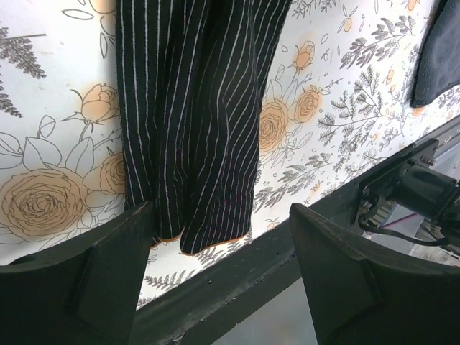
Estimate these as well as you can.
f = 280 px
Query: To drag the fern-print table cover at <338, 114> toward the middle of the image, which side of it do you hold, left or right?
Result: Left.
Query: Would the part of the fern-print table cover at <338, 114> be in the half of this photo touching the neighbouring image if the neighbour went on the left?
Result: No.
